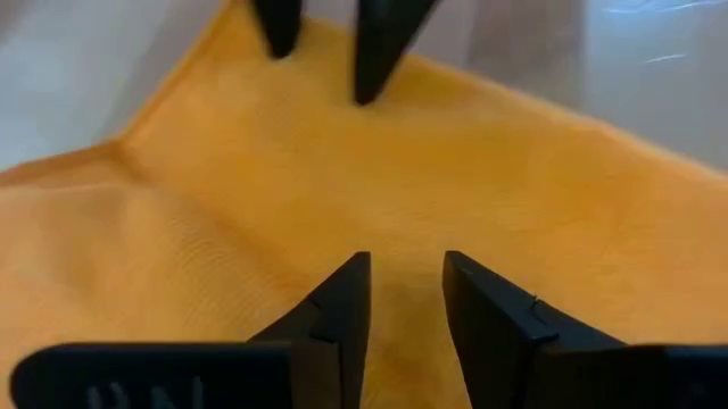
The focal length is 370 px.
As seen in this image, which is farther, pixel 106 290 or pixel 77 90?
pixel 77 90

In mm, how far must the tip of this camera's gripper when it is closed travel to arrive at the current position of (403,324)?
19

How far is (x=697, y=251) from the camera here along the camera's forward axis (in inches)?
4.68

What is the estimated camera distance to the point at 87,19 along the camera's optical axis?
0.18 metres

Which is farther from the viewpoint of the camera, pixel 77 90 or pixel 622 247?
pixel 77 90

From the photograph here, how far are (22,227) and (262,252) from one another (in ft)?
0.30

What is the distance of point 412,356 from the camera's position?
0.11 m

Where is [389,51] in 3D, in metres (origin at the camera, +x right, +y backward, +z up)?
(0.007, -0.120, 0.051)

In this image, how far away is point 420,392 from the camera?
109 mm

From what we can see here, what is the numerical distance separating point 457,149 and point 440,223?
30 mm

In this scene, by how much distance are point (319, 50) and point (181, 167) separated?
74mm

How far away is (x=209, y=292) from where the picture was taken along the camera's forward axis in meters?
0.12

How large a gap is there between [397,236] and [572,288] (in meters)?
0.06

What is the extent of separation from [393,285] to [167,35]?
0.16m

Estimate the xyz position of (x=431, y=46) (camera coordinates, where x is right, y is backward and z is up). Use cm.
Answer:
(2.8, -16.2, 7.2)

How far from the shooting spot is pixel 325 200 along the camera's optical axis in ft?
0.44

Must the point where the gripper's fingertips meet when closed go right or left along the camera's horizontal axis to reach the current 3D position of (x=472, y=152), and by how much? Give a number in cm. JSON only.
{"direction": "right", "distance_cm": 2.9}

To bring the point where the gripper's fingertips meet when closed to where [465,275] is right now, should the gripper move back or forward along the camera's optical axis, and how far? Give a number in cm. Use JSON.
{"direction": "back", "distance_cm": 2.3}

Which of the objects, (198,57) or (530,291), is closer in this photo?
(530,291)

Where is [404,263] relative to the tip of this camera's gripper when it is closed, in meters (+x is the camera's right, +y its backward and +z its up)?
(0.002, -0.014, 0.001)

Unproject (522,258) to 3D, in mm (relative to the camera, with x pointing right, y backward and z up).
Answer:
(52, -122, -17)

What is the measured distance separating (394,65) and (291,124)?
46 millimetres

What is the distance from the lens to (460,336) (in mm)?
91

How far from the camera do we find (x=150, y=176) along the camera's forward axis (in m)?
0.14

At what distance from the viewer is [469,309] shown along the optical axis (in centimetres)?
8.5

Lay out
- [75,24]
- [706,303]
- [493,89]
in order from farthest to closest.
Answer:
[75,24] > [493,89] > [706,303]

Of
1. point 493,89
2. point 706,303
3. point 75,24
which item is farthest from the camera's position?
point 75,24
